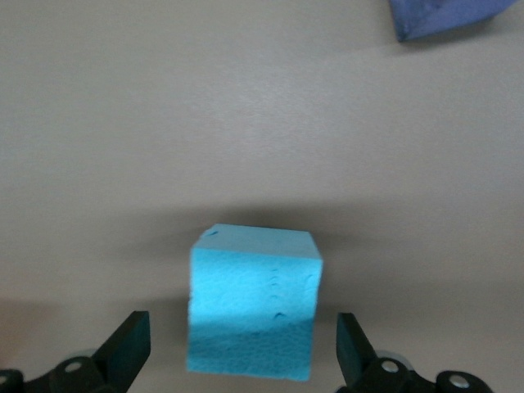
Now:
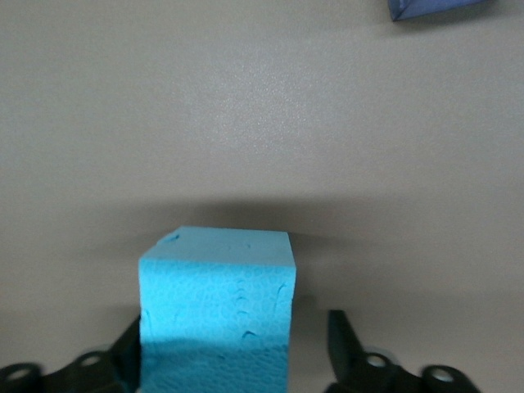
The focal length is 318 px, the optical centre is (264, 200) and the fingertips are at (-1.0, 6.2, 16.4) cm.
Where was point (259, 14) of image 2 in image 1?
[281, 40]
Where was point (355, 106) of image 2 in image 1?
[367, 117]
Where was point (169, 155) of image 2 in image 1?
[204, 165]
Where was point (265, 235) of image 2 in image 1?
[291, 233]
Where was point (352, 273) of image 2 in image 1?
[367, 267]
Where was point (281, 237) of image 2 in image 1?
[305, 235]
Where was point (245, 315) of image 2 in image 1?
[277, 299]
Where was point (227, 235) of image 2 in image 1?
[257, 233]
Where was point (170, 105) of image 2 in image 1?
[205, 121]
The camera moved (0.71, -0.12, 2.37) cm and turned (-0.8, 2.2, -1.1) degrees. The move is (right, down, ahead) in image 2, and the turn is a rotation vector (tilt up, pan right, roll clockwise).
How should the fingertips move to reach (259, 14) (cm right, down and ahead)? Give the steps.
In image 1: (281, 40)
Lens distortion: small
Corrected for the turn = (281, 40) rotated by (0.8, -2.2, 1.1) degrees = (272, 35)
Shift in y = 35 − 14 = 21 px
Pixels from centre = 35 − 200 = -165 px
Depth = (focal length × move down − pixels from centre × move ahead) ÷ shift = (318 × (-0.12) − (-165) × 2.37) ÷ 21 = (-38.16 − (-391.05)) ÷ 21 = 352.89 ÷ 21 = 16.8 cm
Right of the camera = (x − centre x) × depth ÷ focal length = (259 − 264) × 16.8 ÷ 318 = -0.3 cm
Down from the camera = (y − centre y) × depth ÷ focal length = (14 − 200) × 16.8 ÷ 318 = -9.8 cm
Offset = (right, down, depth) − fingertips = (-0.3, -9.8, 16.8) − (-1.0, 6.2, 16.4) = (0.7, -16.0, 0.4) cm
If I closed now, would that point be between the fingertips? no
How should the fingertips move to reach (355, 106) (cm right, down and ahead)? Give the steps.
In image 1: (367, 117)
Lens distortion: small
Corrected for the turn = (367, 117) rotated by (0.8, -2.2, 1.1) degrees = (356, 115)
Shift in y = 115 − 106 = 9 px, too small to triangulate
Depth by eye ≈ 16.7 cm
Right of the camera = (x − centre x) × depth ÷ focal length = (355 − 264) × 16.7 ÷ 318 = 4.8 cm
Down from the camera = (y − centre y) × depth ÷ focal length = (106 − 200) × 16.7 ÷ 318 = -4.9 cm
Offset = (right, down, depth) − fingertips = (4.8, -4.9, 16.7) − (-1.0, 6.2, 16.4) = (5.8, -11.1, 0.3) cm
If I closed now, would that point be between the fingertips? no
